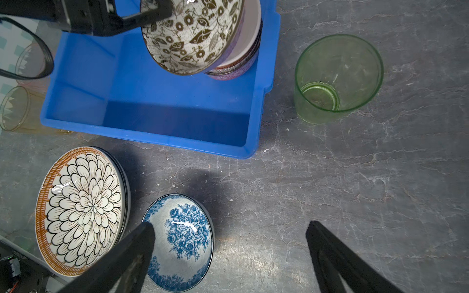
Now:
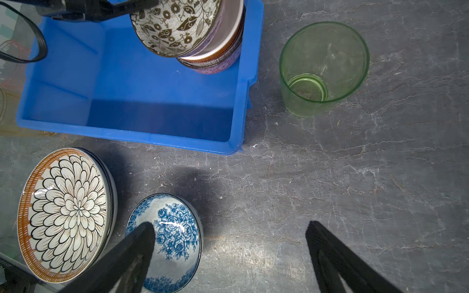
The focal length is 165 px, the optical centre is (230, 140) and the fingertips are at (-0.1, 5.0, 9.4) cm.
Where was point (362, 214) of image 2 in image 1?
[372, 221]
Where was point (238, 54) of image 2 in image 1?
[253, 61]
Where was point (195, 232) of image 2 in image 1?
[205, 232]
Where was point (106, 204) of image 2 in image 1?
[120, 201]
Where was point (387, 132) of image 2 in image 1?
[398, 141]
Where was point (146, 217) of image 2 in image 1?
[159, 216]
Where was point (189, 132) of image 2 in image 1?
[204, 136]
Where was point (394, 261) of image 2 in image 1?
[404, 270]
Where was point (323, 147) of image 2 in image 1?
[333, 154]
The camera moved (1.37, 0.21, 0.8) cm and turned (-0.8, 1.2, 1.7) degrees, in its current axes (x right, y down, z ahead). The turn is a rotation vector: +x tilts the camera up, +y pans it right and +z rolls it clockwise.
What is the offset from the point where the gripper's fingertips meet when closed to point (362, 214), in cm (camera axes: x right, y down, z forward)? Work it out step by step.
Match in image 1: (372, 221)
Lens distortion: small
Without the rotation = (372, 221) rotated by (0.8, -1.2, -1.7) degrees = (367, 213)
Parallax in x = 367 - 362 = 5 px, too small to triangulate
Estimated depth ≈ 21.7 cm
Right of the camera ≈ 17.5 cm
Down from the camera ≈ 9.2 cm
From the fingertips = (right, down, depth) - fingertips = (17.5, 9.2, 21.7) - (-0.1, 5.0, 9.4) = (17.6, 4.2, 12.3) cm
Between the fingers? no
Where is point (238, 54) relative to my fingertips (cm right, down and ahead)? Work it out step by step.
Match in image 1: (253, 61)
Lens distortion: small
Without the rotation = (253, 61) rotated by (0.8, -1.2, -1.7) degrees = (247, 58)
Parallax in x = 247 - 238 = 9 px, too small to triangulate
Estimated depth ≈ 23.2 cm
Right of the camera ≈ 1.1 cm
Down from the camera ≈ -11.4 cm
From the fingertips = (right, down, depth) - fingertips = (1.1, -11.4, 23.2) - (-0.1, 5.0, 9.4) = (1.2, -16.4, 13.8) cm
Between the fingers? no
